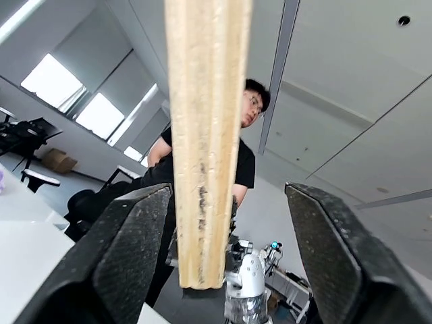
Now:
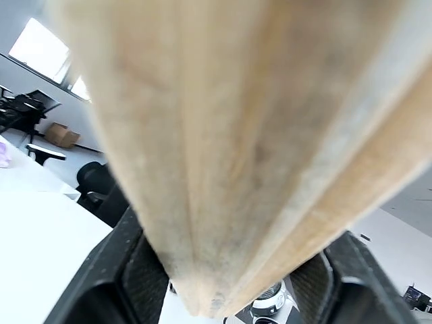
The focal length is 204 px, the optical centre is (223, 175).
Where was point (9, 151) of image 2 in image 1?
[5, 178]
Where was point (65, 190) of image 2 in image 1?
[54, 218]
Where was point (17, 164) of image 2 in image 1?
[10, 191]
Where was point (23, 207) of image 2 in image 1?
[9, 237]
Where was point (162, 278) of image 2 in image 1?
on the gripper
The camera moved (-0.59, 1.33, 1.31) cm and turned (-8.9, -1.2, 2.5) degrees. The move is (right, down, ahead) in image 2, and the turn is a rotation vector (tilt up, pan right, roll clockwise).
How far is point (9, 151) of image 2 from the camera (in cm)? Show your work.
Match in image 1: (5, 178)
Lens distortion: small
Corrected for the turn = (5, 178) rotated by (8.9, 1.2, -2.5) degrees = (12, 156)
Shift in y = 156 − 151 = 5 px, too small to triangulate
Estimated depth ≈ 76.5 cm
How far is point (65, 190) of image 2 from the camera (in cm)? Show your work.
Match in image 1: (54, 218)
Lens distortion: small
Corrected for the turn = (54, 218) rotated by (8.9, 1.2, -2.5) degrees = (66, 192)
Shift in y = 192 − 190 = 2 px, too small to triangulate
Estimated depth ≈ 73.8 cm
